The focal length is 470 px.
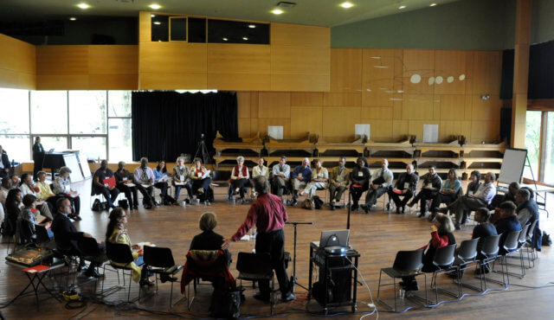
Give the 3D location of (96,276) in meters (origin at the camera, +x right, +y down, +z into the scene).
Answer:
(-2.29, 1.48, 5.95)

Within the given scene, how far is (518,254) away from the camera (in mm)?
7191

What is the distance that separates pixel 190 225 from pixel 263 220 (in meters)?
3.78

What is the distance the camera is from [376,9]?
12656 mm

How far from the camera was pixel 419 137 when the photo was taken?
14.9 metres

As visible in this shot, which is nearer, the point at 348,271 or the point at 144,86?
the point at 348,271

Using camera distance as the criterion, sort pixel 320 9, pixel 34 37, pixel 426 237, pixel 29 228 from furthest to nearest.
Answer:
pixel 34 37 → pixel 320 9 → pixel 426 237 → pixel 29 228

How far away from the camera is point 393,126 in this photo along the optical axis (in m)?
14.8

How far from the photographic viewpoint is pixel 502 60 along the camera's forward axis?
1498 cm

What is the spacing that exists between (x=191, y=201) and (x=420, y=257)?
6.30 m

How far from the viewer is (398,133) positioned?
48.8 ft

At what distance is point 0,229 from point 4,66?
6.15 meters

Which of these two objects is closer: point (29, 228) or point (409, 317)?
point (409, 317)

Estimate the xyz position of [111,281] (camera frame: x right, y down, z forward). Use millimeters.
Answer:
(-2076, 1523, 5871)

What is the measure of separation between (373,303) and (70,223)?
374cm

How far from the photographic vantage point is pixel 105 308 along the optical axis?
5129 mm

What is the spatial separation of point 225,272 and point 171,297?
2.85 feet

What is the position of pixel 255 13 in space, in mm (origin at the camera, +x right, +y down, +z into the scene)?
(-565, -3912, 12500)

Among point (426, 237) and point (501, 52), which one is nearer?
point (426, 237)

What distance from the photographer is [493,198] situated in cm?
869

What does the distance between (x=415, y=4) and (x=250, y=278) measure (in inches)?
432

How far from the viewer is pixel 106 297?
541 cm

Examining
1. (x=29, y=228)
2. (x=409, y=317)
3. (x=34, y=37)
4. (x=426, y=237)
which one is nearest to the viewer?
(x=409, y=317)
